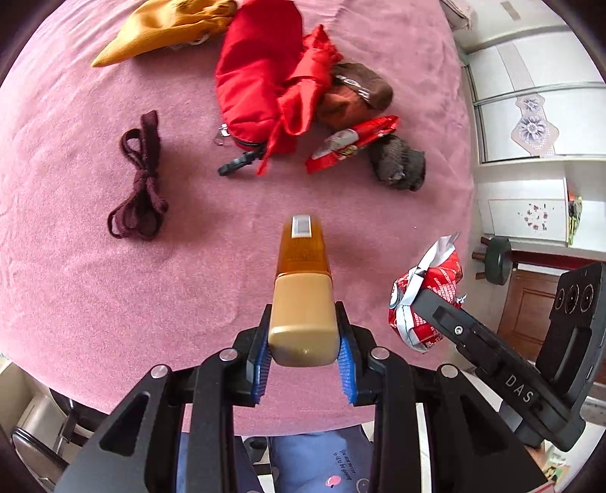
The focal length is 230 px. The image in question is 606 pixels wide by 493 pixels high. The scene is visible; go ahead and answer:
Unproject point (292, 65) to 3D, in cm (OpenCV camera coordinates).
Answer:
(-1.1, -17.6, 16.6)

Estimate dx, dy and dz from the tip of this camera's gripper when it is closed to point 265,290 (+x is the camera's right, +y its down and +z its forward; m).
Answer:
(-0.034, -0.003, 0.069)

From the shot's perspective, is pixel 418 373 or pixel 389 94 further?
pixel 389 94

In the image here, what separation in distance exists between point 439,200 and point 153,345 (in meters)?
0.391

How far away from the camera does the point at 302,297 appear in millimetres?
108

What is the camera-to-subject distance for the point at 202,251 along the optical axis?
0.582 ft

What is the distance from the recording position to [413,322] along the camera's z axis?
14.3cm

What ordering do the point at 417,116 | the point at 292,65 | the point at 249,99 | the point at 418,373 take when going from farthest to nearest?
1. the point at 417,116
2. the point at 292,65
3. the point at 249,99
4. the point at 418,373

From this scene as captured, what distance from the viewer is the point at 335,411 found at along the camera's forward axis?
0.224 m

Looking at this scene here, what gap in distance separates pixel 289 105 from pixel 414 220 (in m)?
0.207

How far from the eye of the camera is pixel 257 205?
0.193 m

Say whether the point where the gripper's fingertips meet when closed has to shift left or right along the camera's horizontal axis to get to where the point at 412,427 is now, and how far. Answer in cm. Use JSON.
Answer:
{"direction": "right", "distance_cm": 3.1}

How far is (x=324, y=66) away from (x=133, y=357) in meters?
0.317

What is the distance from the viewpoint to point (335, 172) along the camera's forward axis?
0.719ft

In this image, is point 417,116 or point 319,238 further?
point 417,116

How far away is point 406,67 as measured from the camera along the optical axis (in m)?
0.258

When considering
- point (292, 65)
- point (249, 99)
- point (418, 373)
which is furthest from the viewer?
point (292, 65)

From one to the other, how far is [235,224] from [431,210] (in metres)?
0.258

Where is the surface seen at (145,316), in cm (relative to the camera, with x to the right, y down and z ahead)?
(-13.5, 5.4, 15.9)

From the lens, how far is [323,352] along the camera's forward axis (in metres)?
0.096

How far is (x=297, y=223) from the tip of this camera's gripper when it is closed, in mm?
65

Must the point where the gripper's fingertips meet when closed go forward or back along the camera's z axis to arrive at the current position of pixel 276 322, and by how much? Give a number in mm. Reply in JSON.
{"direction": "back", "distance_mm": 34}

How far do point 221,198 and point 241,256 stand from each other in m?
0.051

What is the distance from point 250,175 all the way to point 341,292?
5.56 inches

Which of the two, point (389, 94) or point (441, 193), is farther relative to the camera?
point (441, 193)

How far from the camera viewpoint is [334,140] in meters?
0.184

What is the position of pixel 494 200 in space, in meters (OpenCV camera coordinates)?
(1.311, -0.366, 1.177)
